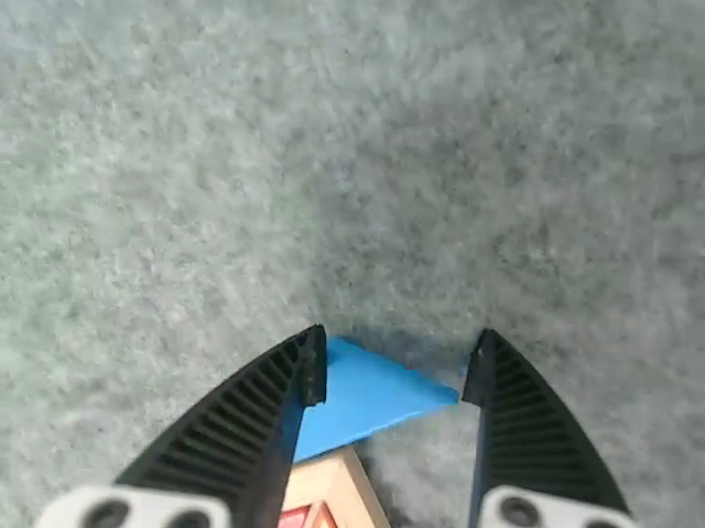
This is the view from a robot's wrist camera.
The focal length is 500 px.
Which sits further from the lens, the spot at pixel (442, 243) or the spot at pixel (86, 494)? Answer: The spot at pixel (442, 243)
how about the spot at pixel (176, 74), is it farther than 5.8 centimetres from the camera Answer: Yes
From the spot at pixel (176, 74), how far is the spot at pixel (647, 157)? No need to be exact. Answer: 11 centimetres
